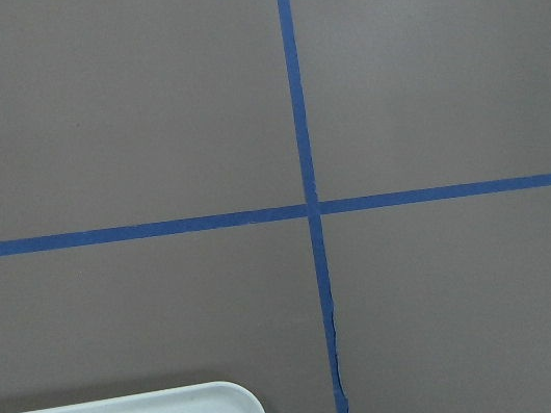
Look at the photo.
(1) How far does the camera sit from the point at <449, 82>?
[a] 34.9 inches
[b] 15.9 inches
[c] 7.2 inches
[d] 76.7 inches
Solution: [b]
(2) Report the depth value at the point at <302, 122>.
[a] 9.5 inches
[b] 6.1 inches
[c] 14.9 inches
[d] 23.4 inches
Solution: [c]
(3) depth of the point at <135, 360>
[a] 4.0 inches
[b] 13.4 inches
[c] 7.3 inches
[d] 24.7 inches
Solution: [b]
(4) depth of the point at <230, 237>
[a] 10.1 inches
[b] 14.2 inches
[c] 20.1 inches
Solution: [b]
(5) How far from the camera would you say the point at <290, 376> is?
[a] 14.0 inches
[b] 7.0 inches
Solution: [a]
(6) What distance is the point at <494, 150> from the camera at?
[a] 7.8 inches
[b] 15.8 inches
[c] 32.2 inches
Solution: [b]
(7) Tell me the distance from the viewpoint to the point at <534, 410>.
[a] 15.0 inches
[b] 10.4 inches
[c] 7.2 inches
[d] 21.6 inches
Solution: [a]
